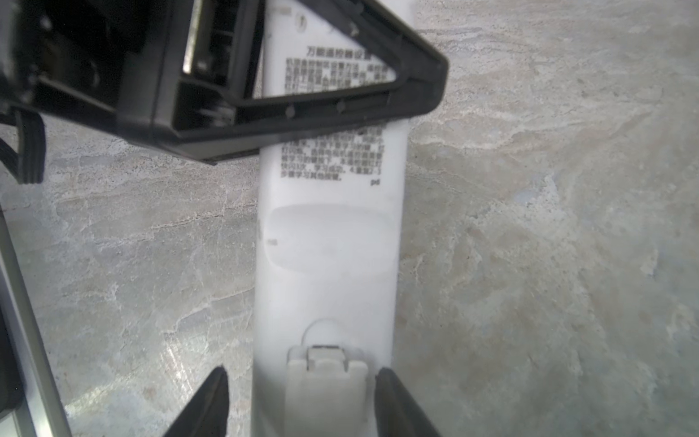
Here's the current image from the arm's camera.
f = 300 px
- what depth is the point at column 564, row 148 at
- About 11 inches from the camera.
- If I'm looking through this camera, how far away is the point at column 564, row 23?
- About 13 inches from the camera.
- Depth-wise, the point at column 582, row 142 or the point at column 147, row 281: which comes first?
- the point at column 147, row 281
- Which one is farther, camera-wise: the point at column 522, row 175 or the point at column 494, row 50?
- Probably the point at column 494, row 50.
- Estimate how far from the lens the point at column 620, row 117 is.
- Maybe 11 inches.
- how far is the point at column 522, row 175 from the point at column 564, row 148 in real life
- Looks like 2 inches.
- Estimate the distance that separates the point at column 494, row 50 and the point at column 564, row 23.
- Around 3 inches.
